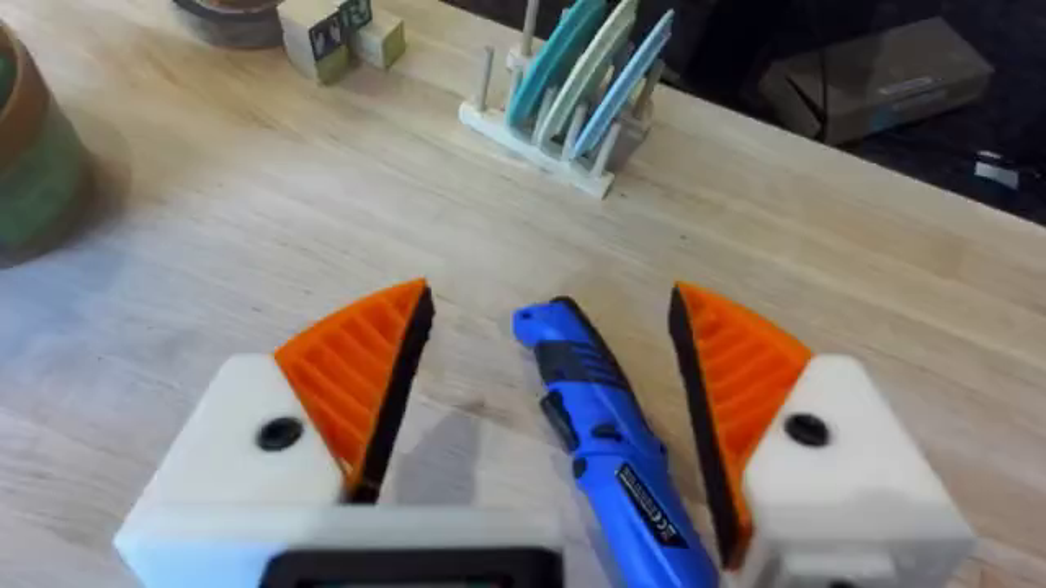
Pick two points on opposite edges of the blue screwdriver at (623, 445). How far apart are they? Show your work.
True size ≈ 5.1 cm
Edge pixels: (572, 468), (654, 433)
Size in the image = sqrt((654 - 572)^2 + (468 - 433)^2) = 89 px
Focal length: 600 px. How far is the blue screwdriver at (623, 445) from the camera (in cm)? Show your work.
Depth = focal length * true size / size in the image = 600 * 5.1 / 89 = 34.4 cm
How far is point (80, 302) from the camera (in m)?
0.364
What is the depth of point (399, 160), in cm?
44.0
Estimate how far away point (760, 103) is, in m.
1.694
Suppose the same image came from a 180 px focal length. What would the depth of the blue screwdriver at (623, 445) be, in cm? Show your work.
Depth = focal length * true size / size in the image = 180 * 5.1 / 89 = 10.3 cm
